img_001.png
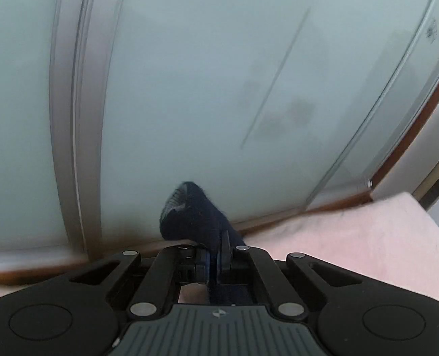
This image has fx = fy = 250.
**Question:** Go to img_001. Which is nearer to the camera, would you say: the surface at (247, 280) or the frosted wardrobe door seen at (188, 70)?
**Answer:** the surface at (247, 280)

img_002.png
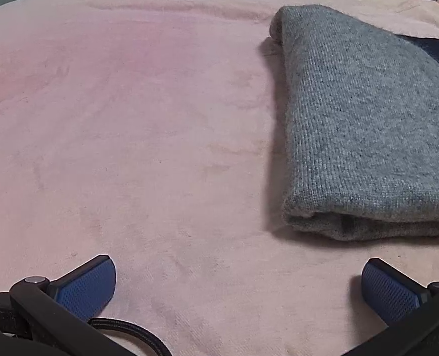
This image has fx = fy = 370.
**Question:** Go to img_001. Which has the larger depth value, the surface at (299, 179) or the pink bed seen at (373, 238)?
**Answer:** the surface at (299, 179)

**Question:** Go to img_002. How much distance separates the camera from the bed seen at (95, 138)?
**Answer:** 233 millimeters

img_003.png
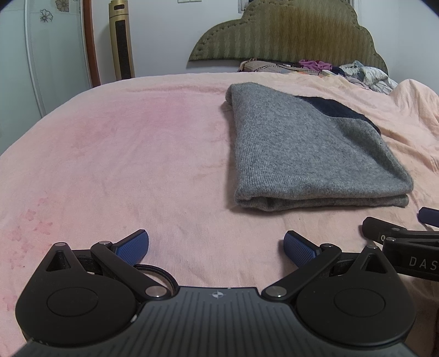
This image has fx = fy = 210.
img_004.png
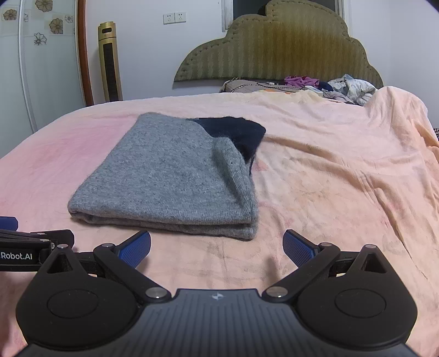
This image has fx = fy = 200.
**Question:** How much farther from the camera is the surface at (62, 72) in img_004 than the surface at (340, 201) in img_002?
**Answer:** 833 millimeters

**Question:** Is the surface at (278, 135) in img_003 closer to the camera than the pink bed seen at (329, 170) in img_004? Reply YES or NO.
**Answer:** YES

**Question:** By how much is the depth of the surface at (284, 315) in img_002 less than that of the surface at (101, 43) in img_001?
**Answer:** 96 millimeters

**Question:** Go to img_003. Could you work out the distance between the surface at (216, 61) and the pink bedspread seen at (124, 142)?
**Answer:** 1386 millimeters

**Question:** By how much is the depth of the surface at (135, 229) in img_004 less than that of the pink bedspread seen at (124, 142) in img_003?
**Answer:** 77 millimeters

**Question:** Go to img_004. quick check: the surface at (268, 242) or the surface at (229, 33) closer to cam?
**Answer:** the surface at (268, 242)

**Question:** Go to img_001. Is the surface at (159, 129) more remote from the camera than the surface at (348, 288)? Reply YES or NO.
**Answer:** YES

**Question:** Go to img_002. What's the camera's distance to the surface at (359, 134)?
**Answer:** 180 millimeters

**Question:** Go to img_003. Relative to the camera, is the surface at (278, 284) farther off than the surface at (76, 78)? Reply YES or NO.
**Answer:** NO

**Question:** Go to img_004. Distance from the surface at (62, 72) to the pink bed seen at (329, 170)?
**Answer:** 1620 millimeters

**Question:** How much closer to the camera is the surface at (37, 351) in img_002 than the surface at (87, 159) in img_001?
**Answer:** 276 millimeters

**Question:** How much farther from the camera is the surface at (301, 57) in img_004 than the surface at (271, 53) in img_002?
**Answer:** 989 millimeters

